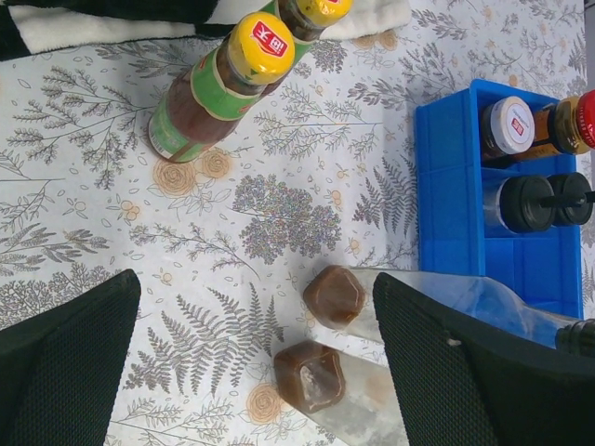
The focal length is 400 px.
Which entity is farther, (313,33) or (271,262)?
(271,262)

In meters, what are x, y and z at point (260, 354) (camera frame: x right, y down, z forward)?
(-0.037, 0.129, 0.390)

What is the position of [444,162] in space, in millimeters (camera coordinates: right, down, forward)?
(167, -70, 474)

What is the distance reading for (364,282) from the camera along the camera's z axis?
37.6 centimetres

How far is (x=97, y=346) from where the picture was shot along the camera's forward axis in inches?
4.10

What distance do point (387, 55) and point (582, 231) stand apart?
0.475m

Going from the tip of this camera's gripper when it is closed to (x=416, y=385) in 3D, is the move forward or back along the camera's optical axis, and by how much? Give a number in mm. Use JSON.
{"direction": "back", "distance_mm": 37}

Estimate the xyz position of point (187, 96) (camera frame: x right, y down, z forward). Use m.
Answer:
(-0.069, -0.080, 0.246)

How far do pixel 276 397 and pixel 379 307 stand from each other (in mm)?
294

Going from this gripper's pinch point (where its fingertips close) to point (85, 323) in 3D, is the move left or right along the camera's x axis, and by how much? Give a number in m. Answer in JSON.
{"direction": "left", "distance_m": 0.039}

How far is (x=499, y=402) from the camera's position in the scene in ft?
0.248

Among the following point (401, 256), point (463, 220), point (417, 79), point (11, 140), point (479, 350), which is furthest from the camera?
point (417, 79)

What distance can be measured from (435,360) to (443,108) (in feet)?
1.417

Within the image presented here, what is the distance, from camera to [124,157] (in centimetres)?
33.3

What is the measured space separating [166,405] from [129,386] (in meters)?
0.038

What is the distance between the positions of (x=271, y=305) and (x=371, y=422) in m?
0.144

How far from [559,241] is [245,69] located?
1.681ft

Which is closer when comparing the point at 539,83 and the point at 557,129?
the point at 557,129

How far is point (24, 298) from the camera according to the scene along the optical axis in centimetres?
28.9

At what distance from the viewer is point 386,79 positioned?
19.53 inches

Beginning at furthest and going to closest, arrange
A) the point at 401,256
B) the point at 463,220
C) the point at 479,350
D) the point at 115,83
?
the point at 401,256
the point at 463,220
the point at 115,83
the point at 479,350

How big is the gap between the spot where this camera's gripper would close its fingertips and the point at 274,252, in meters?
0.255

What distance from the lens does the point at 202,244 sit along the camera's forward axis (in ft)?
1.198

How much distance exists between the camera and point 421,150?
504mm

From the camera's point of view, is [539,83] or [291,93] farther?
[539,83]

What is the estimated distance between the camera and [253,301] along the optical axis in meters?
0.389

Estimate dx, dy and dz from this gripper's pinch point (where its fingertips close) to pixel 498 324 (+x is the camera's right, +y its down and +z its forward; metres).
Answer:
(0.140, 0.043, 0.109)
